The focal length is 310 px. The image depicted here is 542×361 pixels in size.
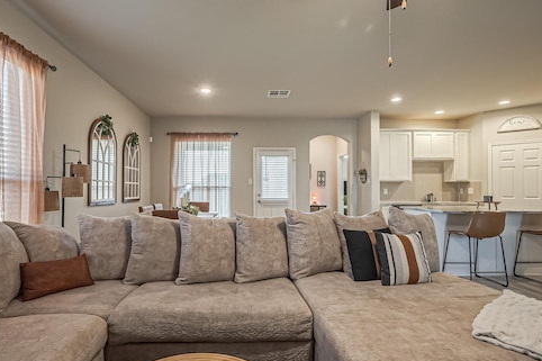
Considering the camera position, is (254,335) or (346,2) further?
(346,2)

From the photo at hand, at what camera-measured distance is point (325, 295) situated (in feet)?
6.41

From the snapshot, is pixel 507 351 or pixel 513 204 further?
pixel 513 204

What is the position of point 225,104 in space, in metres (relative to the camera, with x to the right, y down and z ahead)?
(-0.85, -1.38, 5.54)

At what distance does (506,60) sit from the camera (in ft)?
12.9

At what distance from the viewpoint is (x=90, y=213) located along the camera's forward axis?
12.3 ft

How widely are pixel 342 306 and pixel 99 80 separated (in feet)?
13.4

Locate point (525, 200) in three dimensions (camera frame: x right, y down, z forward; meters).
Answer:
(4.74, 0.39, 6.21)

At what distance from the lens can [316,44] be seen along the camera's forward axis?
3.32m

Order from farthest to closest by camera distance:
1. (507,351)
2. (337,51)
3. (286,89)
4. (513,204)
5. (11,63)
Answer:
(513,204) → (286,89) → (337,51) → (11,63) → (507,351)

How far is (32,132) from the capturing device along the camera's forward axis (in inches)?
99.5

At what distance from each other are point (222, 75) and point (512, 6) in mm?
2992

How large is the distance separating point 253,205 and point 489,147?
192 inches

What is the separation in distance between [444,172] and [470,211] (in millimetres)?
3467

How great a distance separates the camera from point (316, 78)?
433 centimetres

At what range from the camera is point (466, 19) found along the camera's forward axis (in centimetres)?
294

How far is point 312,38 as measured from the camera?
3.19 meters

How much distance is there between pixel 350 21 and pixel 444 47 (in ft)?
4.26

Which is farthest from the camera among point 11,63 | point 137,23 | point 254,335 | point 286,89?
point 286,89

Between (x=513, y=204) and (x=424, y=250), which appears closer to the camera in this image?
(x=424, y=250)

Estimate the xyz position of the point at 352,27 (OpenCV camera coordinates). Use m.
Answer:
(0.75, -1.44, 3.00)

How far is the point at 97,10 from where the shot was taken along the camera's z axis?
254cm

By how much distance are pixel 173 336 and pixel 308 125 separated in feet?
18.9
